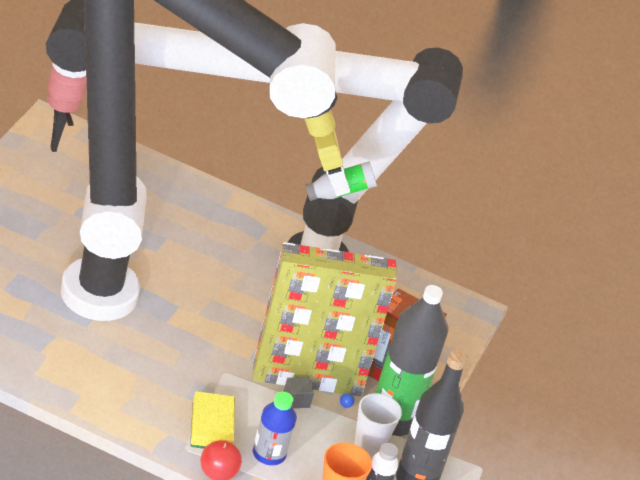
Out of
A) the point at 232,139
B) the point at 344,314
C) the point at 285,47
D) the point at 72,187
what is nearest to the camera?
the point at 285,47

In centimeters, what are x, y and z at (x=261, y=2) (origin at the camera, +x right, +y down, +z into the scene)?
(-15.7, -63.7, 590.7)

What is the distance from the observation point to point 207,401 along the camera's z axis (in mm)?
3810

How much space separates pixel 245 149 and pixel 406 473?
1.807 m

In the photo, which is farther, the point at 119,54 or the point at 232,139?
the point at 232,139

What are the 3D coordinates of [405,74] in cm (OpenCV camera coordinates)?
(14.9, -28.8, 384.0)

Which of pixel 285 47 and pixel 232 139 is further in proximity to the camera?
pixel 232 139

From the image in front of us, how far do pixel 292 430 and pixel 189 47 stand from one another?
27.64 inches

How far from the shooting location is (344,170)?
12.462 feet

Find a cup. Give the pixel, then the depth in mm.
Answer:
(376,421), 3847 mm

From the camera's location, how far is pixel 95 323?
3941 mm

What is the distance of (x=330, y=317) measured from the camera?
3808mm

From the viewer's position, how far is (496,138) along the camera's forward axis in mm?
5665

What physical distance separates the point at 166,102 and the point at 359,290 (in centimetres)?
184.9

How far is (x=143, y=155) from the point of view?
4315mm

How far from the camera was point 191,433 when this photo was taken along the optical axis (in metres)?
3.777

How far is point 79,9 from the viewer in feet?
12.847

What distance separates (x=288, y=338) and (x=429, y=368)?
0.838ft
